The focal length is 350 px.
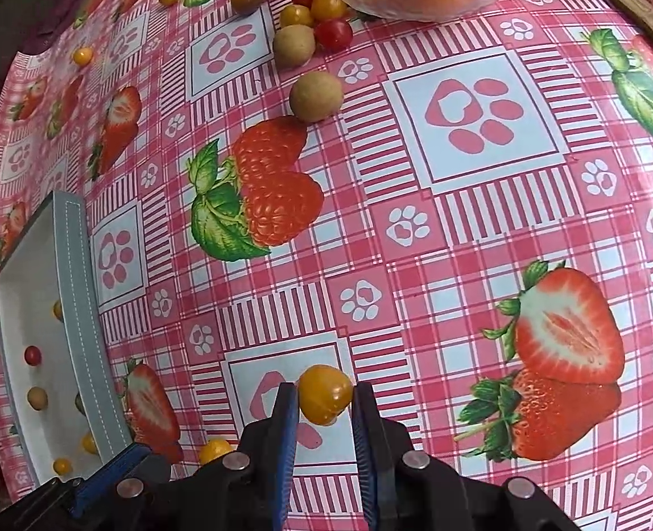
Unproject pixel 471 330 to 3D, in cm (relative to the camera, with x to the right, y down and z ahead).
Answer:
(6.3, 2.7, 14.2)

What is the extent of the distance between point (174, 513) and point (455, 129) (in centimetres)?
18.1

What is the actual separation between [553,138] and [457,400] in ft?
0.433

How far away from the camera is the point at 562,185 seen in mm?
131

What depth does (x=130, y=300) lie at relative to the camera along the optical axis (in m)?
0.223

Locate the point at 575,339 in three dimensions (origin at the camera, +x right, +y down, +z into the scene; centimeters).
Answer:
(10.9, 2.9, 12.3)

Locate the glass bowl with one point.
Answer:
[423, 3]

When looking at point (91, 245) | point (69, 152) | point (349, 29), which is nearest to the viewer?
point (349, 29)

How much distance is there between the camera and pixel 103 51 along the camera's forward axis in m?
0.298

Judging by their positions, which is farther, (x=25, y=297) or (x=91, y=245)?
(x=25, y=297)

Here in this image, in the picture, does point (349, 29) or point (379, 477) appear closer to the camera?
point (379, 477)

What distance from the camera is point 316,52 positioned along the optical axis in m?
0.186

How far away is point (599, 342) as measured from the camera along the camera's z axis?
0.386ft

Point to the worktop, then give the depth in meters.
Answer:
(474, 259), 0.145 meters

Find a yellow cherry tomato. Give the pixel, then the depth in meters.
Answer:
(325, 394), 0.114 meters

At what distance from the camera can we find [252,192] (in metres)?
0.190

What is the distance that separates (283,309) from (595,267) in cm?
15.3

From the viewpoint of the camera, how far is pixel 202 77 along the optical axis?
0.218 m

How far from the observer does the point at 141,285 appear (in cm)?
21.9

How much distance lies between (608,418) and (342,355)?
0.136 m
